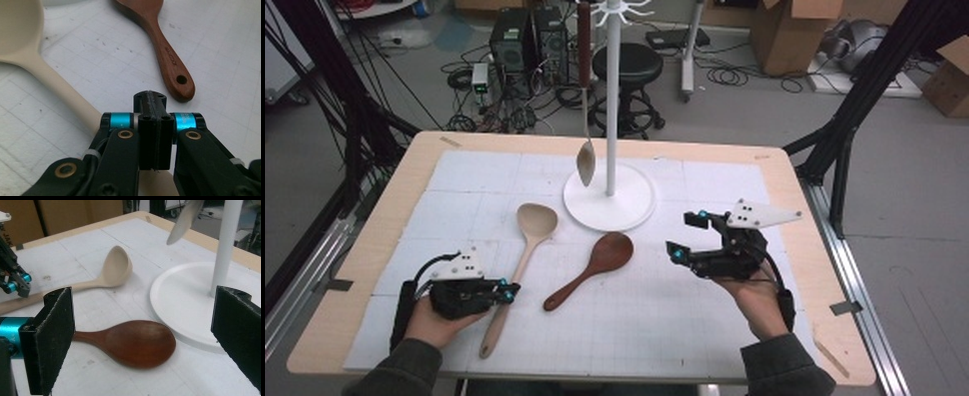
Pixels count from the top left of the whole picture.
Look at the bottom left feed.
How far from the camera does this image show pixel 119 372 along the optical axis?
0.264m

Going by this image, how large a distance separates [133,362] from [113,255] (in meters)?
0.225

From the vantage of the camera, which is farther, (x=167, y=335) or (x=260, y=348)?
(x=167, y=335)

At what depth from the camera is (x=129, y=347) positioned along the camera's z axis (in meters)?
0.279

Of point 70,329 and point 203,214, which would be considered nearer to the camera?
point 70,329

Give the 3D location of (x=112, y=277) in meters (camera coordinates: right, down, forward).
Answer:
(-0.034, -0.039, 0.407)

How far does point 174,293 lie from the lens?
0.359m

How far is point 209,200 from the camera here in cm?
276.6

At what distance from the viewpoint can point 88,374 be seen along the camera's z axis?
10.42 inches

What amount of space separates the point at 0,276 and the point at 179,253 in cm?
35.4

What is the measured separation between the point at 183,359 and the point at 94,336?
0.118 m

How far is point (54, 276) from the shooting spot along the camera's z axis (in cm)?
44.5

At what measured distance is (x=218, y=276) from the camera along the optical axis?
0.320 meters

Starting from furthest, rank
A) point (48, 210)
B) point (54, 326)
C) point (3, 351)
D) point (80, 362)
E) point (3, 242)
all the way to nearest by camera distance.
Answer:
1. point (48, 210)
2. point (3, 242)
3. point (80, 362)
4. point (54, 326)
5. point (3, 351)

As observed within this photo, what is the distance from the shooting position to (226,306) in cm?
9.6

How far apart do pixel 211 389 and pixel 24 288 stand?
0.292 m

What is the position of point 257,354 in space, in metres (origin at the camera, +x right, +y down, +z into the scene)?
(0.044, 0.020, 0.078)
